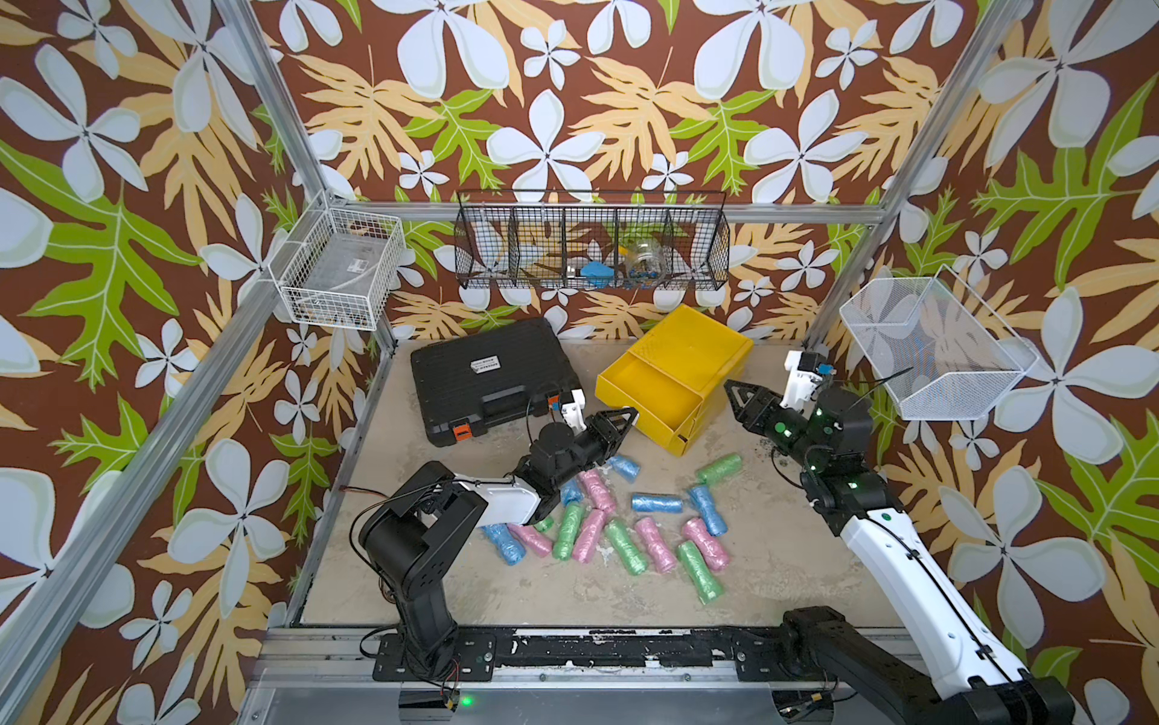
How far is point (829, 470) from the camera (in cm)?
57.5
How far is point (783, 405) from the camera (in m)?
0.666
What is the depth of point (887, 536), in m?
0.495
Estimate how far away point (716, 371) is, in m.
0.877
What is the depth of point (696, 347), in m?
0.916
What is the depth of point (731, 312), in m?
1.202
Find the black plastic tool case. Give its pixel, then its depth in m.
(469, 385), 1.057 m
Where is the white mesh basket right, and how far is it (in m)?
(938, 350), 0.830 m
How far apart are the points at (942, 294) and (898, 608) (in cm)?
61.8
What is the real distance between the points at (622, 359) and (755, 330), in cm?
54.3
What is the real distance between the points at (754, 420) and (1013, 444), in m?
0.411
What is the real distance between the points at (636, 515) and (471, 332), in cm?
67.8
